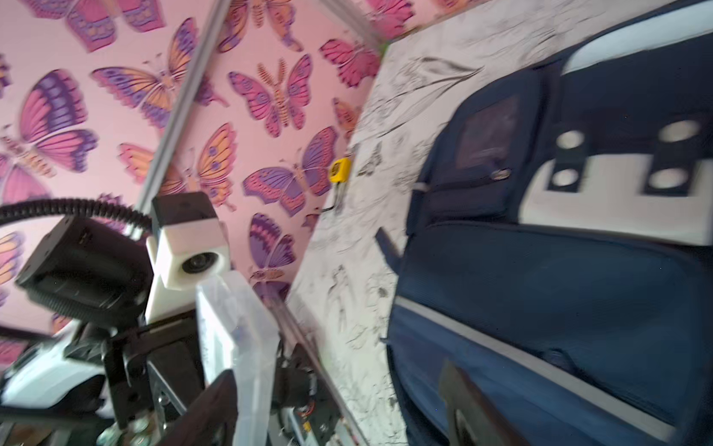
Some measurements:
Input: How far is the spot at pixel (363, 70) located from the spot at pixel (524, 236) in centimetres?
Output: 70.7cm.
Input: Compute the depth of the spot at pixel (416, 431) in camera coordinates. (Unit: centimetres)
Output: 29.8cm.
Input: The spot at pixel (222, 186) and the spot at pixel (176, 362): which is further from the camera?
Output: The spot at pixel (222, 186).
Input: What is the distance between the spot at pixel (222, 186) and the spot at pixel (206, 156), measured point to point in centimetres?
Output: 7.5cm.
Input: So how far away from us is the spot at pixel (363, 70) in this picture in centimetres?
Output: 82.2cm.
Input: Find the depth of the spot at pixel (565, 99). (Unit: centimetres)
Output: 28.8cm.
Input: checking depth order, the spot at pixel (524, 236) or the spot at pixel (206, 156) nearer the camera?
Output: The spot at pixel (524, 236).
